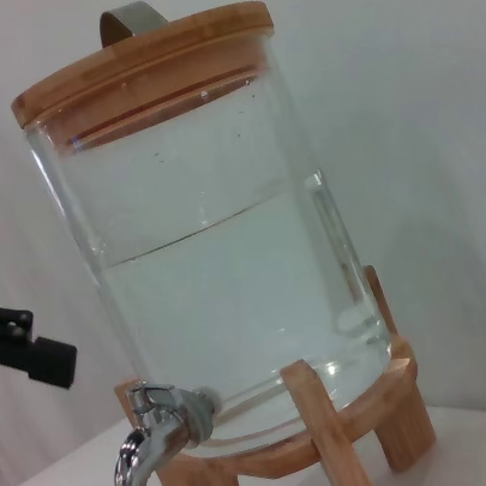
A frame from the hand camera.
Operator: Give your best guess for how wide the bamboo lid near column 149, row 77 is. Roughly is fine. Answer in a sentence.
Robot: That'd be about 4 centimeters.
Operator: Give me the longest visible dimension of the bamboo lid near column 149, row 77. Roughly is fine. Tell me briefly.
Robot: Around 15 centimeters long.
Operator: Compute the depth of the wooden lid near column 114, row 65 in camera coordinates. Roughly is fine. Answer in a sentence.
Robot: The wooden lid near column 114, row 65 sits about 36 centimeters away.
